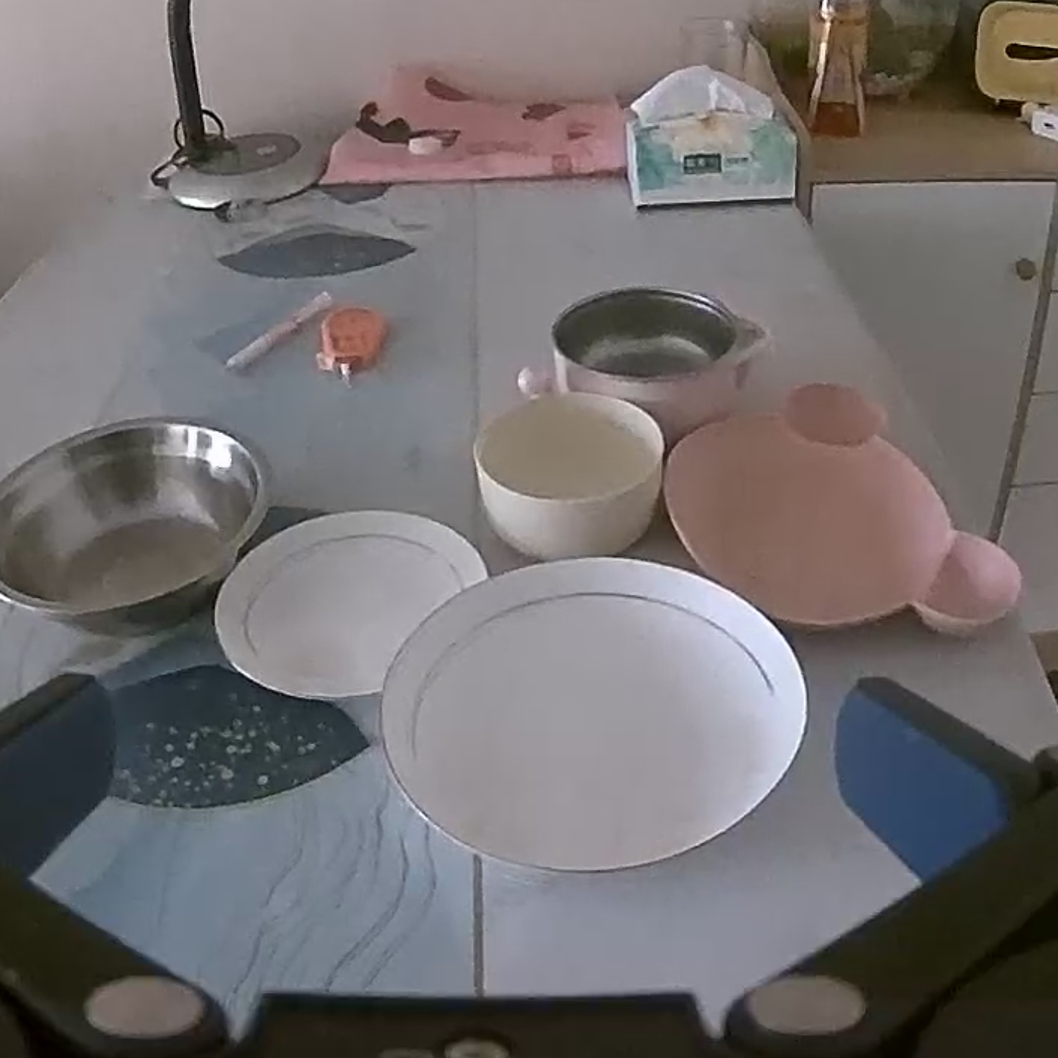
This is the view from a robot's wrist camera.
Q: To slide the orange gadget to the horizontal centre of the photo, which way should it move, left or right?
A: right
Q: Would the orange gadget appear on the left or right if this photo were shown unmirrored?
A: left
